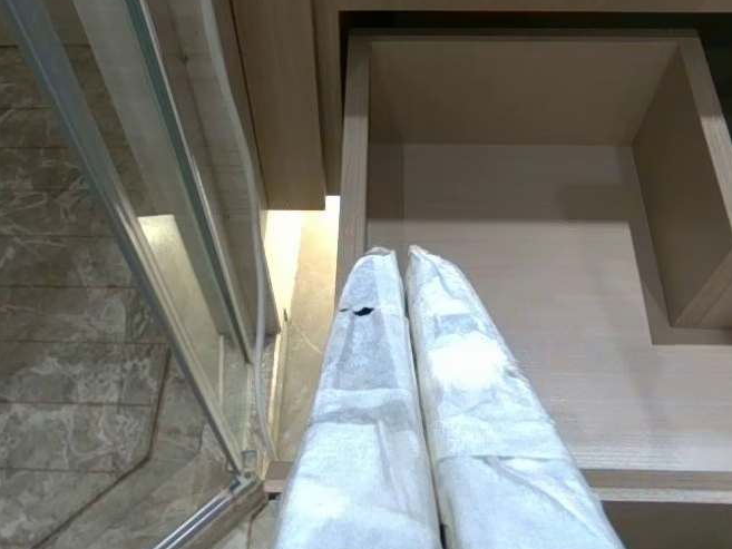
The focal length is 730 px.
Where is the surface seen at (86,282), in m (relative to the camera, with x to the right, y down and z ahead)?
(-0.335, 0.009, 0.854)

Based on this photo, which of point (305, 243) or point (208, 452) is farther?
point (305, 243)

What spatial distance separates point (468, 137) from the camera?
663mm

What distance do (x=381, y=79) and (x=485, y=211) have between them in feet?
0.46

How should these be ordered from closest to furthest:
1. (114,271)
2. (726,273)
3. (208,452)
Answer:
(726,273) < (208,452) < (114,271)

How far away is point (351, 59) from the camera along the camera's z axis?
56.6 centimetres

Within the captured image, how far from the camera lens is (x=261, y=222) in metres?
0.66

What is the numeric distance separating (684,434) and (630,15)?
32.1 cm

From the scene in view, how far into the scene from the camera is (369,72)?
56.6 cm

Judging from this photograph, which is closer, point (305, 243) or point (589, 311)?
point (589, 311)

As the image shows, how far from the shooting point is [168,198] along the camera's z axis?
498mm

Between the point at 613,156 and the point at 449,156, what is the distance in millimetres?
146

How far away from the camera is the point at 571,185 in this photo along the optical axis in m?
0.65

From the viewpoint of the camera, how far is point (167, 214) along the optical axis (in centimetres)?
48.9

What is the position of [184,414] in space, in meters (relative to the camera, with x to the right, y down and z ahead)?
(-0.194, 0.150, 0.760)

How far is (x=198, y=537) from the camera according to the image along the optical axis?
67.7 cm

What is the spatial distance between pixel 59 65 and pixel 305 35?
10.24 inches

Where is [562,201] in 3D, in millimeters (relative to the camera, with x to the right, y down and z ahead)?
(168, -63, 636)

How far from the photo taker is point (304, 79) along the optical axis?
57.0 cm

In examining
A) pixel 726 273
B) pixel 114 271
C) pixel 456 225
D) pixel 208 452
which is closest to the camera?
pixel 726 273

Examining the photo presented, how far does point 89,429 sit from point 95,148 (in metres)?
0.49

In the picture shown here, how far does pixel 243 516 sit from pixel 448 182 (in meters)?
0.38

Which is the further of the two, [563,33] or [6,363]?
[6,363]
